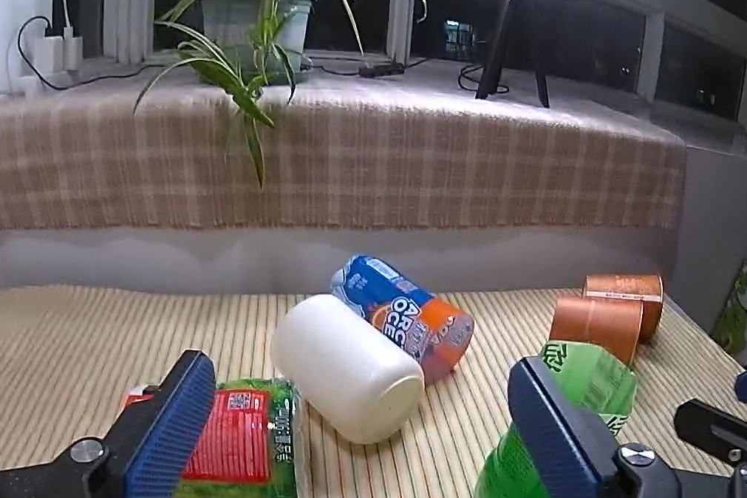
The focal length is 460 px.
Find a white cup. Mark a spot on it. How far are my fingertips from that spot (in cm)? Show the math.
Where the fingertips would meet: pixel (356, 360), depth: about 13.1 cm
White cup: pixel (357, 378), depth: about 26.7 cm
Forward = object depth - fingertip depth = 26.7 - 13.1 = 13.6 cm
Right of the fingertips: about 0.0 cm
Down from the fingertips: about 4.8 cm
Straight-line distance = sqrt(forward^2 + right^2 + down^2) = sqrt(13.6^2 + 0.0^2 + 4.8^2) = 14.4 cm
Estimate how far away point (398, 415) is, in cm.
28.4
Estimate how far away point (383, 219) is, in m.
0.472
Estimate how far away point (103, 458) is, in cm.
6.7
